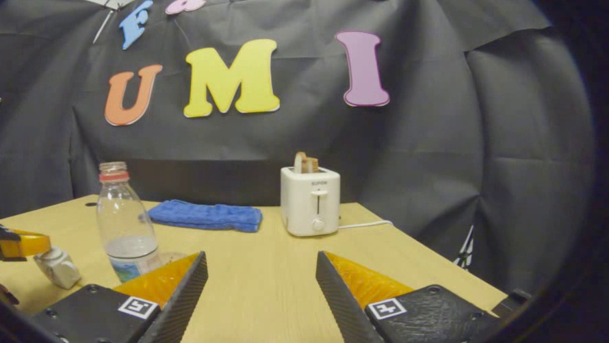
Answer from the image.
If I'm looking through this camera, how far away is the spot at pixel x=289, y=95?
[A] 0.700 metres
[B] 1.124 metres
A
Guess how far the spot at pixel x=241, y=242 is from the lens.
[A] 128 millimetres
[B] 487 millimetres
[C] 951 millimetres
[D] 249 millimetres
B
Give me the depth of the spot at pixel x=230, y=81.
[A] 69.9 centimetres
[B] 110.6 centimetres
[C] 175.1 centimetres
A
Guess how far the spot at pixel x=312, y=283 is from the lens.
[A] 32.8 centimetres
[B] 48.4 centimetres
A
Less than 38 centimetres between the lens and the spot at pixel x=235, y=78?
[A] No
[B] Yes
A
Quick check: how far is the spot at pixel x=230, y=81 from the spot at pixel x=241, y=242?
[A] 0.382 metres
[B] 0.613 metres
B
